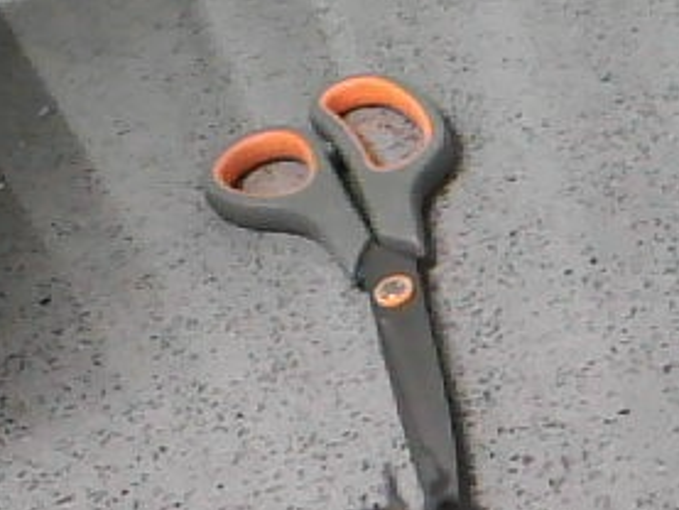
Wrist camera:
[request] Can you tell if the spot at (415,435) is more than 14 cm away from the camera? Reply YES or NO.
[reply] YES
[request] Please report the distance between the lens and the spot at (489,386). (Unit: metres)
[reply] 0.291
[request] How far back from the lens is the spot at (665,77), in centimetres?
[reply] 37.6
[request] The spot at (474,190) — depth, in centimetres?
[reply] 35.8
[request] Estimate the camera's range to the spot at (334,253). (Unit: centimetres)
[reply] 34.3
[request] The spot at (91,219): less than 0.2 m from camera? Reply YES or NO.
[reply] NO
